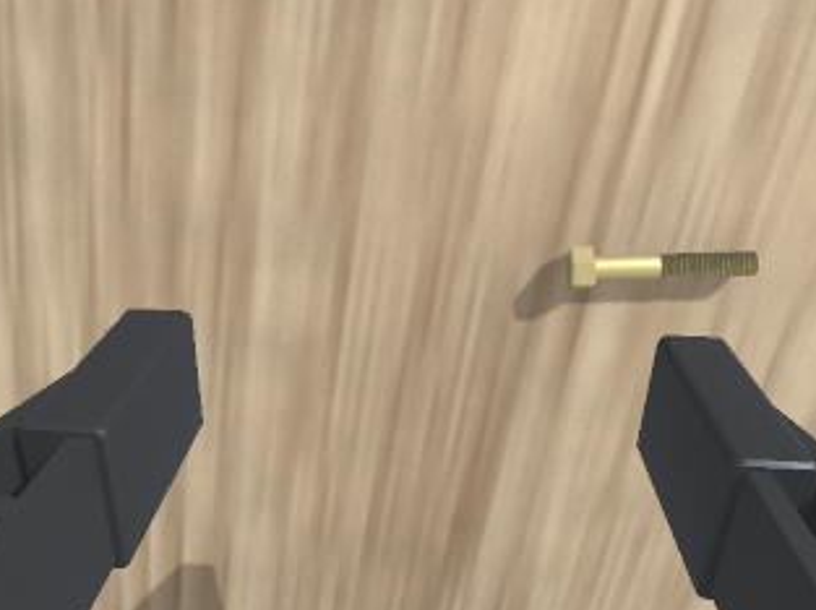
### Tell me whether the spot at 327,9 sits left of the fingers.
Yep.

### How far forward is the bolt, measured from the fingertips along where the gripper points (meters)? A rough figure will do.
0.06

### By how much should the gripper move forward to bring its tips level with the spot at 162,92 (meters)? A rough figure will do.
0.08

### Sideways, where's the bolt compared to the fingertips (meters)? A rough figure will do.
right: 0.05

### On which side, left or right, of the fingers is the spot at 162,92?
left

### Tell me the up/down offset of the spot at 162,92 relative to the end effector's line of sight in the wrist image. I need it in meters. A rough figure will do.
up: 0.03

